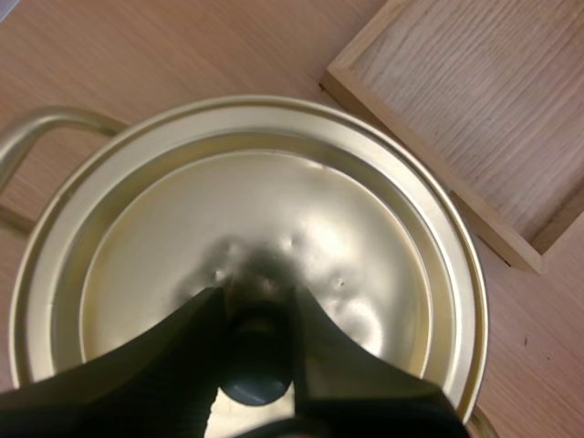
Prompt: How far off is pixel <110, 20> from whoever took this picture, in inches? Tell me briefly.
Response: The distance from the camera to pixel <110, 20> is 7.5 inches.

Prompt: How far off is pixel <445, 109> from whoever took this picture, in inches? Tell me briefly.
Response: The distance from the camera to pixel <445, 109> is 7.8 inches.

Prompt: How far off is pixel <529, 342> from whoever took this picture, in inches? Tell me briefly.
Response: The distance from the camera to pixel <529, 342> is 8.6 inches.

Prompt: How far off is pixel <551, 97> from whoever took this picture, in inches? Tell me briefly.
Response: The distance from the camera to pixel <551, 97> is 7.9 inches.

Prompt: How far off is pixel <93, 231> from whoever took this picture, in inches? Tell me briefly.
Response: The distance from the camera to pixel <93, 231> is 5.3 inches.

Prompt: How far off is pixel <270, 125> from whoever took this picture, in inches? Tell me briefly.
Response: The distance from the camera to pixel <270, 125> is 5.3 inches.

